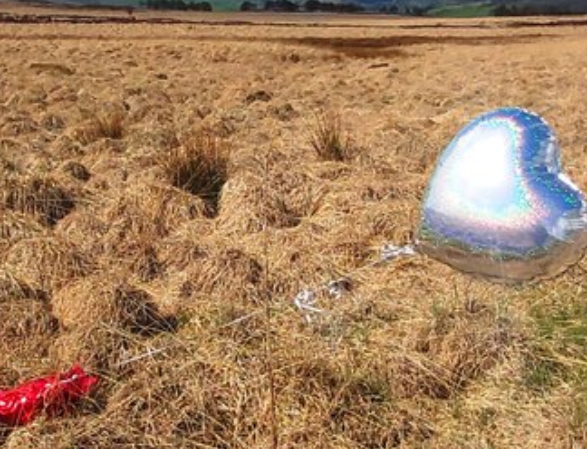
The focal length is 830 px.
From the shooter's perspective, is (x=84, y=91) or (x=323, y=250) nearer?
(x=323, y=250)

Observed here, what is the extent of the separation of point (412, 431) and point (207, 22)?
57.9 metres

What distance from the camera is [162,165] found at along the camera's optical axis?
9.31 m

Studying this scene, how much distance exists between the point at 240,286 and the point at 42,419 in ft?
7.26

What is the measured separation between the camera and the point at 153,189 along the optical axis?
850 centimetres

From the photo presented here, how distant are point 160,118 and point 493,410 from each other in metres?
10.4

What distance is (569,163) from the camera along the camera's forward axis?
990cm

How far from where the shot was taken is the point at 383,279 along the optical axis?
6.45 meters

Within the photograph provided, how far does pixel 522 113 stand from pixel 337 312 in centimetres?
290

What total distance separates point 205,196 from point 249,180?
0.62m

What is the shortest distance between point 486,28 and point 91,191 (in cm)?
5024

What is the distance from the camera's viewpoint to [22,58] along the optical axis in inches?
1083

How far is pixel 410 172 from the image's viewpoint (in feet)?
31.9

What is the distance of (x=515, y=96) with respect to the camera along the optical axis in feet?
55.2

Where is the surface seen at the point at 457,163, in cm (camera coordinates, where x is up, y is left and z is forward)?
(22, -61, 306)

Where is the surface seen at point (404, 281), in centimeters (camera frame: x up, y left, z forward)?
(-43, -85, 631)

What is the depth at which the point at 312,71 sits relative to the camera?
24649 mm

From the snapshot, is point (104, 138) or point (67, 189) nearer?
point (67, 189)

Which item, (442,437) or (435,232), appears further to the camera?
(442,437)

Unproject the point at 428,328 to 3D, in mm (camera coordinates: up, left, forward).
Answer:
(-665, -864, 5286)

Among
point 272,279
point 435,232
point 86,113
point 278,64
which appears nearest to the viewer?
point 435,232

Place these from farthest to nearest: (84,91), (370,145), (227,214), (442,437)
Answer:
(84,91) → (370,145) → (227,214) → (442,437)

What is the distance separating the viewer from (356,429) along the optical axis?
4.27m
